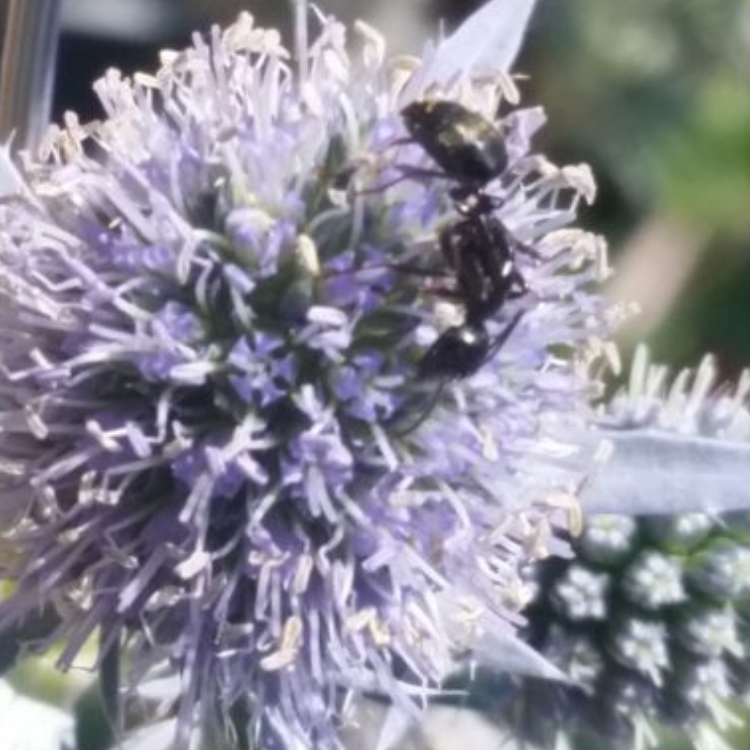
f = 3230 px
How far from the camera would you say the black ant is? No need to be exact.

10 centimetres

Camera distance of the eryngo flower head at (264, 381)? No need to be exact.

10 centimetres

Looking at this photo, what's the depth of the spot at pixel (393, 108)? No need to be exact.

10 centimetres

depth of the spot at pixel (239, 201)
No need to be exact.

10 centimetres

What's the range from the camera to the spot at pixel (44, 518)? No need to be exact.

10 centimetres

Guess how far the spot at pixel (596, 320) is from the lens. No need to be exact.

10 centimetres

